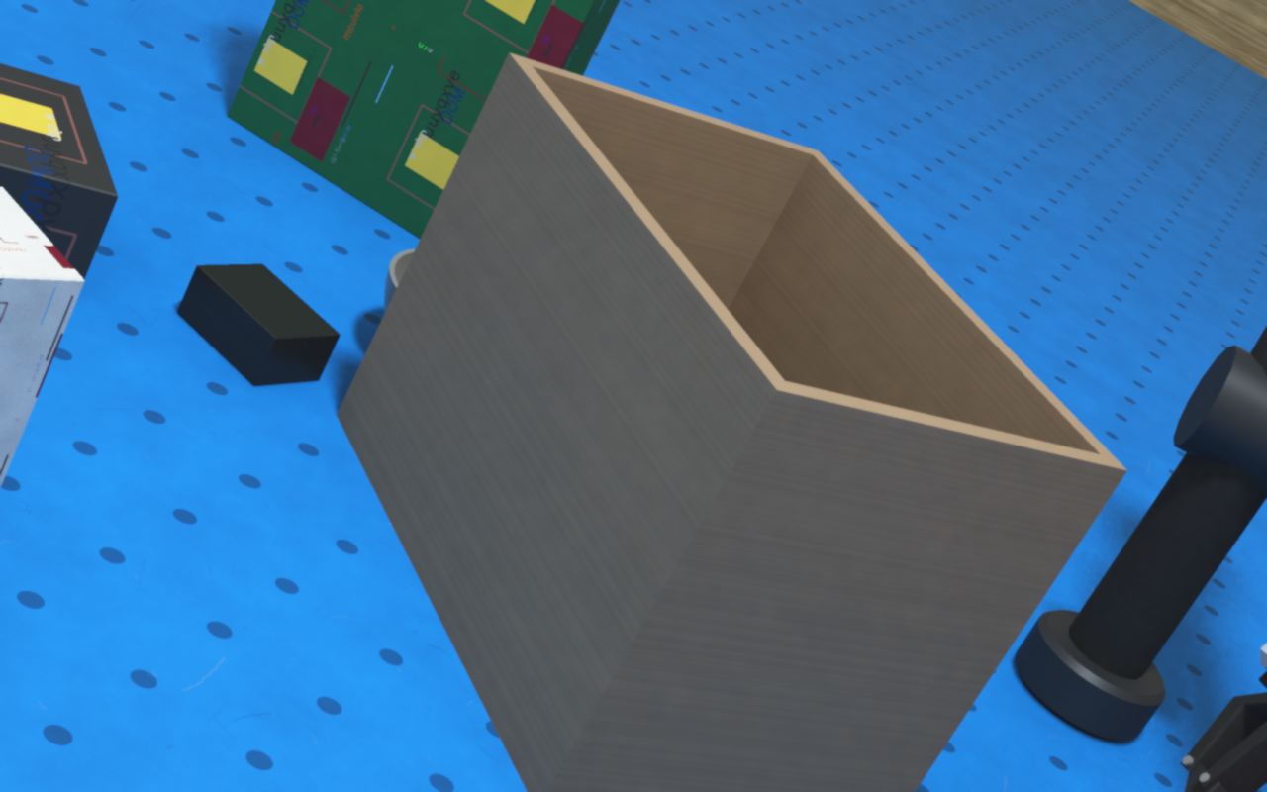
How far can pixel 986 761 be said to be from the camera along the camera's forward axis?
1.12 m

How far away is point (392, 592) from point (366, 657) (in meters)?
0.06

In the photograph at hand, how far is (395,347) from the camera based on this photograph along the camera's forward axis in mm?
1074

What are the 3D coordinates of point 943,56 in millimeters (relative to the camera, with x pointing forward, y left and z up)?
(2728, -403, 440)

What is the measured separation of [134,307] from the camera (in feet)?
3.66

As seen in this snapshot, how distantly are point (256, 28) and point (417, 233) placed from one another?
305 millimetres

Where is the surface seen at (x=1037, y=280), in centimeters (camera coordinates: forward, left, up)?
(200.0, -38.5, 11.0)

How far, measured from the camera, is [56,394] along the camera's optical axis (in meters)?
1.00

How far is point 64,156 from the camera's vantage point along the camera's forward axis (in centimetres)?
107.7

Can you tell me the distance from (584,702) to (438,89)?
1.897 feet

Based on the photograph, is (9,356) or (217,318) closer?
(9,356)

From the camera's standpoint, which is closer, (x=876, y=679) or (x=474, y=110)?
(x=876, y=679)

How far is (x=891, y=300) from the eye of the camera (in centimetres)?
105.8

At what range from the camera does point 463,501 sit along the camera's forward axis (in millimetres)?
991

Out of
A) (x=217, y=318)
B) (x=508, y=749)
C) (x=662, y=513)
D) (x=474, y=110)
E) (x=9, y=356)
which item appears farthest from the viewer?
(x=474, y=110)

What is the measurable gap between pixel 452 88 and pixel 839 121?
900mm

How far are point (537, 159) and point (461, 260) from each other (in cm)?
7.4

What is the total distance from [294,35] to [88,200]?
1.125ft

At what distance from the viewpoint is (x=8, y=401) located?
30.00 inches

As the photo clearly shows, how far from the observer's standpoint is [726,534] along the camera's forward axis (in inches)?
33.28

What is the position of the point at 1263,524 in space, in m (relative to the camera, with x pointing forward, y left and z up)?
(1.685, -0.506, -0.103)

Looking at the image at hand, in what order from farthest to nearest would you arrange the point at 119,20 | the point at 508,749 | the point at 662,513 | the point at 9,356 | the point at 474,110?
the point at 119,20, the point at 474,110, the point at 508,749, the point at 662,513, the point at 9,356

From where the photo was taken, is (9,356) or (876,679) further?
(876,679)
